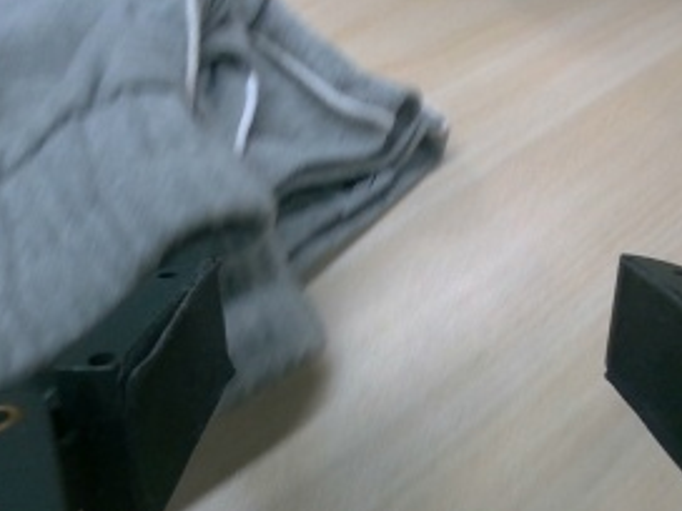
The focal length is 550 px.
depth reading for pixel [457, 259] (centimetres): 14.8
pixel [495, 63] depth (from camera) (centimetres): 18.6
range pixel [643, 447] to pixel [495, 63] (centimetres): 13.0
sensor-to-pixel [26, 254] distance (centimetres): 10.8
